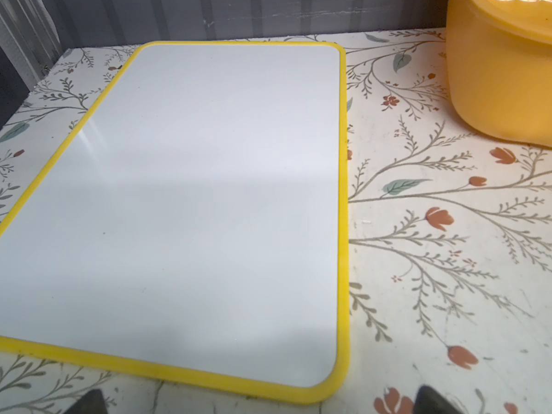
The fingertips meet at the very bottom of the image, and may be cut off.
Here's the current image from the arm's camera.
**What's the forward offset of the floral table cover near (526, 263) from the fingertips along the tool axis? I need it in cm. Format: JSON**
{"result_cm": 7.2}

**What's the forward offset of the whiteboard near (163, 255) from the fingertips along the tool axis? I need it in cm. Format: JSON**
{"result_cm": 8.8}

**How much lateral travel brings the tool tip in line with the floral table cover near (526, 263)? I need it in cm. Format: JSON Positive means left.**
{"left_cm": -13.9}

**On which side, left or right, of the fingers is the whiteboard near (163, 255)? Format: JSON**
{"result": "left"}

